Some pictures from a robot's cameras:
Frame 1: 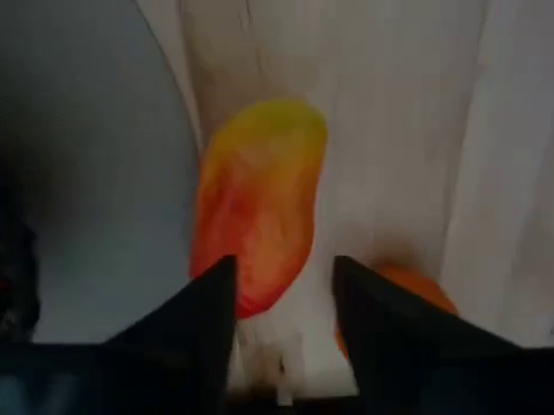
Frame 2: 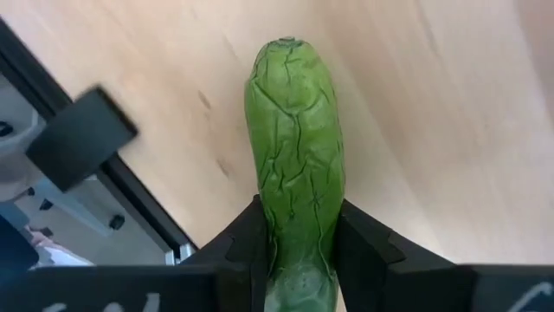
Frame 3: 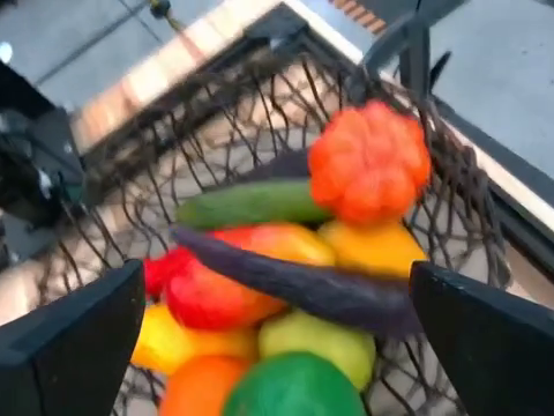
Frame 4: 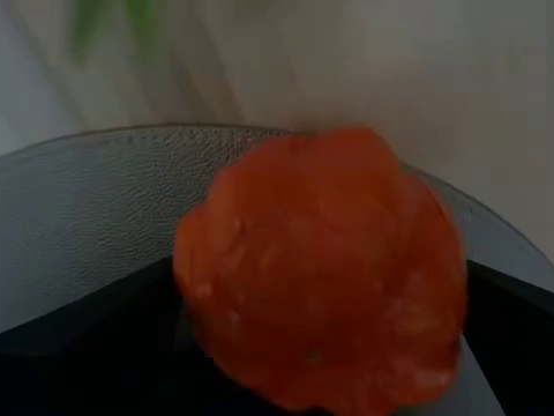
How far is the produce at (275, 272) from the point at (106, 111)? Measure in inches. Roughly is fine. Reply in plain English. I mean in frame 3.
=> Just about 16 inches.
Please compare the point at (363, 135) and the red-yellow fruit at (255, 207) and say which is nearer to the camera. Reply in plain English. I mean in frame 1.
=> Should be the red-yellow fruit at (255, 207).
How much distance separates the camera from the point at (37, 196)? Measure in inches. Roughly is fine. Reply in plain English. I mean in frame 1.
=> Maybe 8 inches.
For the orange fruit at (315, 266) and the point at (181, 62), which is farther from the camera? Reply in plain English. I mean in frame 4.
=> My answer is the point at (181, 62).
